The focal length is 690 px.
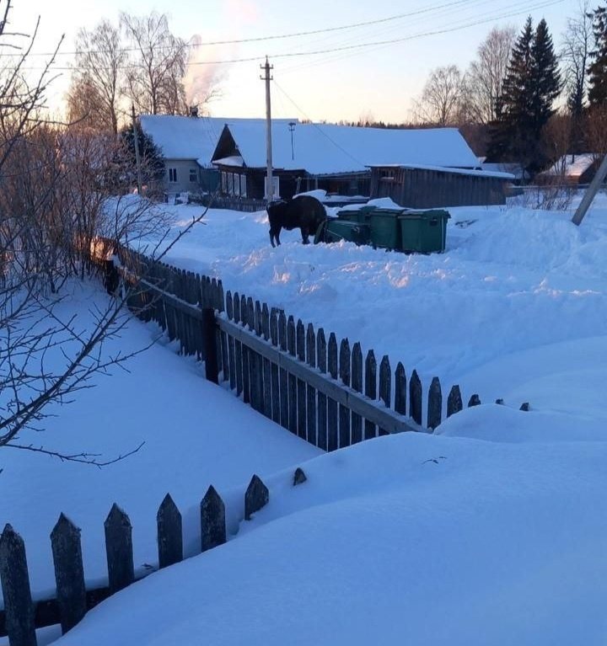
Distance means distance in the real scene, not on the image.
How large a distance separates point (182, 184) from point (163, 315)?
4693 centimetres

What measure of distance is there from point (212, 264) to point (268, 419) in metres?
6.53

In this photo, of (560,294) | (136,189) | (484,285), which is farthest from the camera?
(136,189)

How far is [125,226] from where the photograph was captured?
8117mm

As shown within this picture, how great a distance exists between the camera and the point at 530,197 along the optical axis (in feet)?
87.1

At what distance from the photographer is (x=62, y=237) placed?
7875mm

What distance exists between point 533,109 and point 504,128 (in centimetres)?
233

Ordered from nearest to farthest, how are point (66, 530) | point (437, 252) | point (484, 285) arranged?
1. point (66, 530)
2. point (484, 285)
3. point (437, 252)

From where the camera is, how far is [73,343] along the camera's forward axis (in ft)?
29.2

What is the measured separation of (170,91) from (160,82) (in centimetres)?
194

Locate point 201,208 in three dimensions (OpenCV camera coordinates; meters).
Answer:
(-4.79, -5.41, 32.66)

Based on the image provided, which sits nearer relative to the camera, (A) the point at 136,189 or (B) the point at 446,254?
(B) the point at 446,254

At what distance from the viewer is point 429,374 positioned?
6.05 m

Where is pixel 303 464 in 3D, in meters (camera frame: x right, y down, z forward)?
(0.00, 0.63, 3.08)

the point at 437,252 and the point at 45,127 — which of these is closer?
the point at 45,127

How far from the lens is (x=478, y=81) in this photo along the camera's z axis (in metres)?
73.8

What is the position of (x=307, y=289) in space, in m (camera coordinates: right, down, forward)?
(0.05, -0.44, 8.98)

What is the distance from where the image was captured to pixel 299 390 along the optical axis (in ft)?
19.0

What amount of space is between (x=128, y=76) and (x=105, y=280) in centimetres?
5383

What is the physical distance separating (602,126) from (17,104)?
3698 centimetres

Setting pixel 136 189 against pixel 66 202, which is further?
pixel 136 189

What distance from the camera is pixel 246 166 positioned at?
39250 millimetres

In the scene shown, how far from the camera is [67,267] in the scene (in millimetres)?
11695
